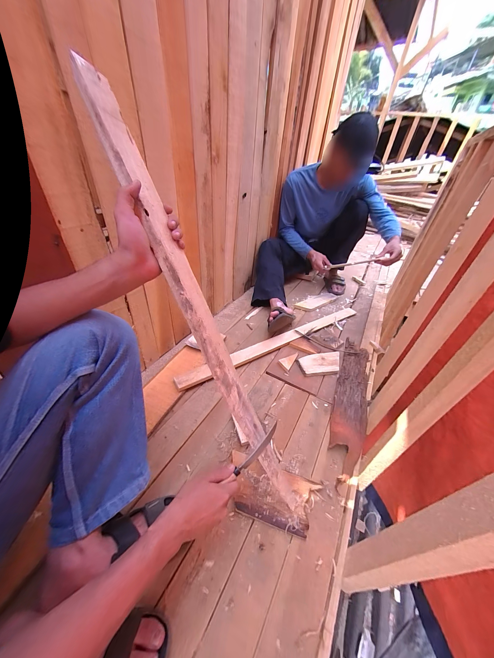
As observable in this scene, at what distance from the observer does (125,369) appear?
0.394 m

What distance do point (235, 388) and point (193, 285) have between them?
205mm

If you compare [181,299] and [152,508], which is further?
[152,508]

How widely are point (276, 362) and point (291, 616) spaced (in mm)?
609

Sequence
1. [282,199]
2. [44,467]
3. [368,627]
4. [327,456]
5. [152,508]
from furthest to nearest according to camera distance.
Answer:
1. [282,199]
2. [368,627]
3. [327,456]
4. [152,508]
5. [44,467]

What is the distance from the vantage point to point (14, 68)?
34.2 centimetres

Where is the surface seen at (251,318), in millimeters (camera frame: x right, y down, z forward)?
(20, -49, 1101)

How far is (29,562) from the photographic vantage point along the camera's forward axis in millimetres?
415

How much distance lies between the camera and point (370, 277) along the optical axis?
1580 mm

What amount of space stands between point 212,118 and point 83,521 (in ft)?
3.342

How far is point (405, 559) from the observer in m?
0.294

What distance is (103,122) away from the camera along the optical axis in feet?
0.981

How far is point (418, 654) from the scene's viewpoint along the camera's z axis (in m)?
0.614

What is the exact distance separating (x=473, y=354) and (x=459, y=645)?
0.819 meters

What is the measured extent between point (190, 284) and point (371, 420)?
2.369ft

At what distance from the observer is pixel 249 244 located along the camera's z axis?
115.1cm

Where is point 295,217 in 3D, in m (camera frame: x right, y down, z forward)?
(0.289, -0.662, 1.341)

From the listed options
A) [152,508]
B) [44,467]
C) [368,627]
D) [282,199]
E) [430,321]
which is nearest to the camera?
[44,467]

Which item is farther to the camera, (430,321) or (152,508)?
(430,321)

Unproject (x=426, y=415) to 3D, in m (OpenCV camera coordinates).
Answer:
(0.312, 0.150, 0.395)

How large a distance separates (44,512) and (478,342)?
0.831 metres

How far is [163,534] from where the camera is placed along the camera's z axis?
32.0 cm

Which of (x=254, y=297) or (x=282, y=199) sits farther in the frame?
(x=282, y=199)
